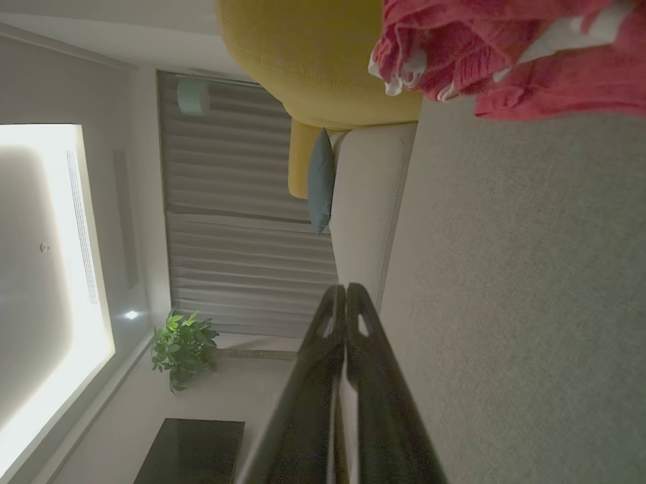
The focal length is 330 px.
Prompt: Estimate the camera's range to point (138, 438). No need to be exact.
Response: 2.8 m.

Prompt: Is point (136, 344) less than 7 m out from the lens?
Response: Yes.

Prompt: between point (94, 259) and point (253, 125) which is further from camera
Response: Point (253, 125).

